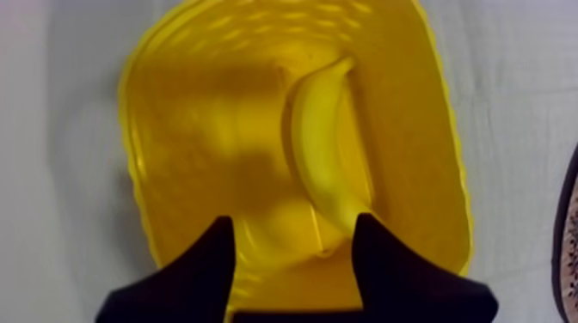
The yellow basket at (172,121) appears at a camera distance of 23.7 cm.
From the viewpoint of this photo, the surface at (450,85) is 27.1 cm away.
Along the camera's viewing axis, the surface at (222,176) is 27.6 cm out.
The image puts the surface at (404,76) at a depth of 19.9 cm.
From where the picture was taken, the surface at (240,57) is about 25.8 cm away.
